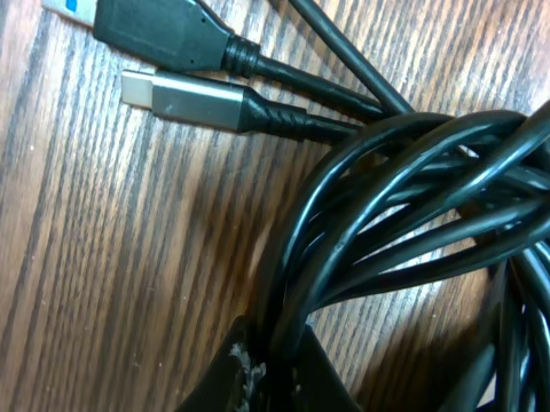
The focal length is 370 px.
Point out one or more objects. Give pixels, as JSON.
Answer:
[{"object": "coil", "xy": [452, 206]}]

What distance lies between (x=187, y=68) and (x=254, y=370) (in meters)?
0.069

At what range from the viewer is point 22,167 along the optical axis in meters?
0.092

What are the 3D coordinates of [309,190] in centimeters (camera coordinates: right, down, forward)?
(0.8, -0.3, 8.1)

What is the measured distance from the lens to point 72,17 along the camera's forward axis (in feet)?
0.286

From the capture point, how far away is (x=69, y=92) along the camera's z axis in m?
0.090

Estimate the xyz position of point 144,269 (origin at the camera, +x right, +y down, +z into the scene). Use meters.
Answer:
(-0.034, 0.017, 0.098)

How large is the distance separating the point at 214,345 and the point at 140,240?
0.035m

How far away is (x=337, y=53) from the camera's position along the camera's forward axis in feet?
0.296

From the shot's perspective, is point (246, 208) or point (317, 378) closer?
point (317, 378)

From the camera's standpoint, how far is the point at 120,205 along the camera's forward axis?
95mm

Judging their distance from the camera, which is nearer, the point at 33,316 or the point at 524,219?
the point at 524,219

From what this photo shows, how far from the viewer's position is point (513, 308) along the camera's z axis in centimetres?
9.5

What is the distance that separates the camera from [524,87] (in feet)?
0.319

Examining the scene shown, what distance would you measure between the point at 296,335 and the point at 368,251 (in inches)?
0.95

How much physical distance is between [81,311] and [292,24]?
0.301ft

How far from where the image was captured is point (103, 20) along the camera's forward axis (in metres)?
0.085

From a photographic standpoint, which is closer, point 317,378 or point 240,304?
point 317,378
